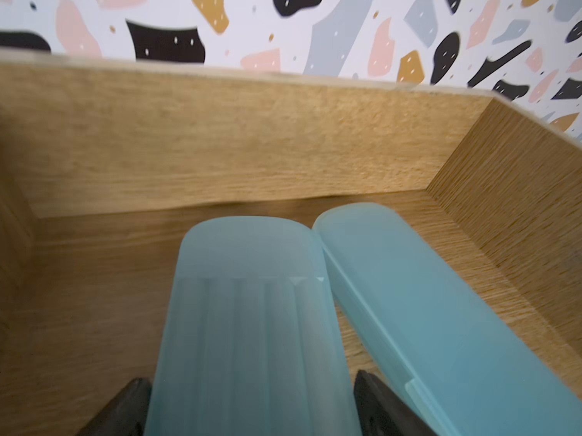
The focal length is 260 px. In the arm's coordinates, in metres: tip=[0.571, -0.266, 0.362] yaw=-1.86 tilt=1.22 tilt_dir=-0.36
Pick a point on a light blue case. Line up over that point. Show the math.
Light blue case: at (458, 365)
Going straight down, the gripper lands at: (254, 387)
Error right in the image ~ 0.088 m
Error up in the image ~ 0.010 m
Image right, in the arm's axes = (cos(yaw), sin(yaw)) = (cos(-1.86), sin(-1.86)) = (-0.285, -0.958)
Image up, in the arm's axes = (-sin(yaw), cos(yaw)) = (0.958, -0.285)
Move = error right * image right + error up * image up = 0.088 * (-0.285, -0.958) + 0.010 * (0.958, -0.285) = (-0.015, -0.087) m
Target = tip + move = (0.571, -0.266) + (-0.015, -0.087) = (0.556, -0.353) m
Length of the move = sqrt((-0.015)**2 + (-0.087)**2) = 0.088 m
Lined up before moving (within 0.02 m)? 0.088 >= 0.02, so no
